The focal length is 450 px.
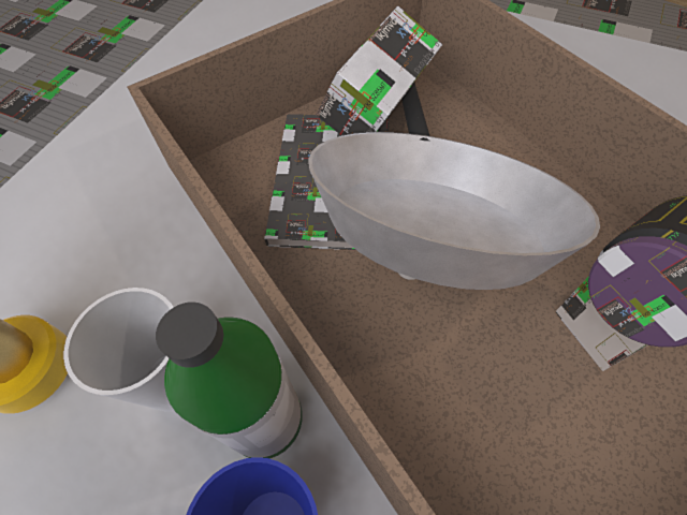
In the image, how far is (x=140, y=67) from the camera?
0.666m

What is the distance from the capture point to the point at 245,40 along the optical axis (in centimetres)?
49.5

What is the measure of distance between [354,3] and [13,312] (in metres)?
0.513

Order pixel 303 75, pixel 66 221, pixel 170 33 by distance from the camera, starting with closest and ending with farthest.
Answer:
pixel 66 221, pixel 303 75, pixel 170 33

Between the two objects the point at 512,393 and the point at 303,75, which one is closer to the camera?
the point at 512,393

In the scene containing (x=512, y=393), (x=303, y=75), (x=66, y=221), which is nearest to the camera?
(x=512, y=393)

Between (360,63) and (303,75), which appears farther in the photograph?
(303,75)

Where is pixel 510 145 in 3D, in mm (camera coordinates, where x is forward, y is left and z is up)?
(562, -209, 140)

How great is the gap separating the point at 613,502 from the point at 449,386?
15.2cm

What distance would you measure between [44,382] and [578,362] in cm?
48.7

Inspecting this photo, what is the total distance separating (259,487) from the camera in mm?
352

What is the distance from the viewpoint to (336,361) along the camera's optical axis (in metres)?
0.427

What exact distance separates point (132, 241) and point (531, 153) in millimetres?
485

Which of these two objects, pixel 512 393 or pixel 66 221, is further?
pixel 66 221

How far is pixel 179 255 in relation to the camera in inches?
19.49

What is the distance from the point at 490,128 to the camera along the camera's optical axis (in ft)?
1.897

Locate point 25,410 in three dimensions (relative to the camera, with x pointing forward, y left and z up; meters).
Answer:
(0.409, 0.290, -0.139)

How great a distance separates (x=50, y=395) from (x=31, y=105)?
181.4 centimetres

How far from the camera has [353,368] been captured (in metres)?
0.423

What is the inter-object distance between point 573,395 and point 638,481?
0.254ft

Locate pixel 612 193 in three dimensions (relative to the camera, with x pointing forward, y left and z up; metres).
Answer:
(0.505, -0.302, 0.072)

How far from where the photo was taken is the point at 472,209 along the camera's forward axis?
0.436m

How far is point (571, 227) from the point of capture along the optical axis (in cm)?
37.2
